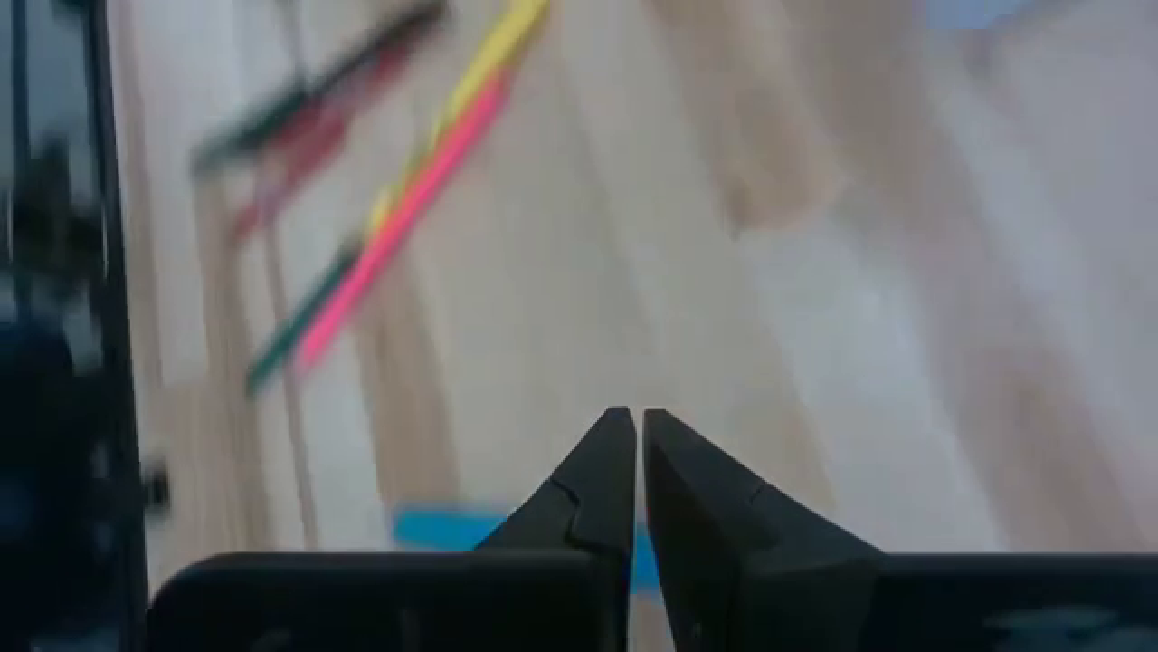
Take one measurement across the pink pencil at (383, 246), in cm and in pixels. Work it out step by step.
Real span: about 17.1 cm
Opposite edges: (295, 366), (507, 77)
Apparent span = sqrt((507 - 295)^2 + (366 - 77)^2) = 358 px
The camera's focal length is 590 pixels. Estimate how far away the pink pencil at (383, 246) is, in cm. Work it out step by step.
Distance from the camera = focal length * real span / apparent span = 590 * 17.1 / 358 = 28.2 cm
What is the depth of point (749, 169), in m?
0.232
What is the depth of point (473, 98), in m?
0.273
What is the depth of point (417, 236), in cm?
27.5
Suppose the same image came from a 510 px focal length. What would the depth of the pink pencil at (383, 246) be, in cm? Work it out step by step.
Distance from the camera = focal length * real span / apparent span = 510 * 17.1 / 358 = 24.4 cm
